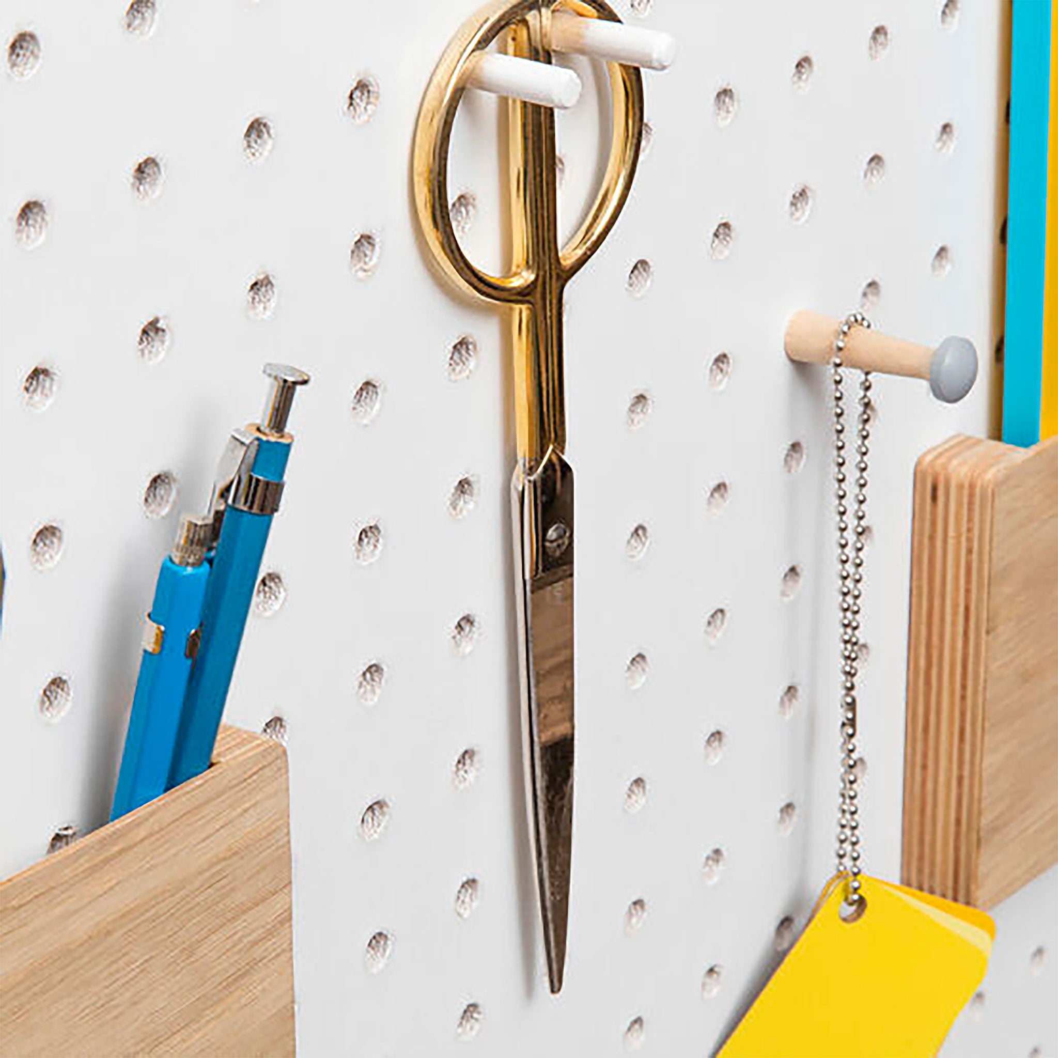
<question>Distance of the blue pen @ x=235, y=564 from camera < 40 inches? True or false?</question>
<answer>true</answer>
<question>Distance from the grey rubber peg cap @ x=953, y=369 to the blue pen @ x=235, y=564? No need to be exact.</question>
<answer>7 inches</answer>
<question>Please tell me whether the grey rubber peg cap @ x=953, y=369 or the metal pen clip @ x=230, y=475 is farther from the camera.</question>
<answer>the grey rubber peg cap</answer>
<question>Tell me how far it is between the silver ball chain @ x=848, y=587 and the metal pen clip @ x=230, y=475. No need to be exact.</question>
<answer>9 inches</answer>
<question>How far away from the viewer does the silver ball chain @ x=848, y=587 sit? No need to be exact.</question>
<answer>30 inches</answer>
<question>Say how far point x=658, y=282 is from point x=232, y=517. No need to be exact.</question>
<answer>5 inches</answer>
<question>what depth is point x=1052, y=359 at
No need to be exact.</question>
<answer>30 inches</answer>
